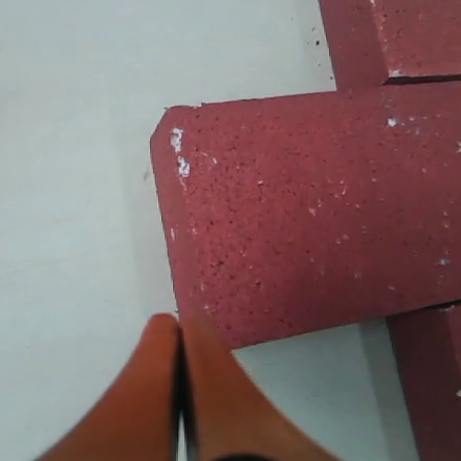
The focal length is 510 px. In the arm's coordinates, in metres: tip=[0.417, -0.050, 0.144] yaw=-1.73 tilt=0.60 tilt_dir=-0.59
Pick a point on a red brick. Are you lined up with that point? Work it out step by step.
Red brick: at (452, 350)
Where the gripper would land, going straight down: (92, 330)
Gap right in the picture ≈ 0.175 m
Gap up in the picture ≈ -0.008 m
Picture right, in the arm's axes = (cos(yaw), sin(yaw)) = (cos(-1.73), sin(-1.73)) = (-0.159, -0.987)
Picture up, in the arm's axes = (-sin(yaw), cos(yaw)) = (0.987, -0.159)
Move = gap right × picture right + gap up × picture up = 0.175 × (-0.159, -0.987) + (-0.008) × (0.987, -0.159) = (-0.036, -0.171) m
New position = tip + move = (0.417, -0.050) + (-0.036, -0.171) = (0.381, -0.221) m
Length of the move = √((-0.036)² + (-0.171)²) = 0.175 m
Lined up (within 0.02 m)? 0.175 ≥ 0.02, so no
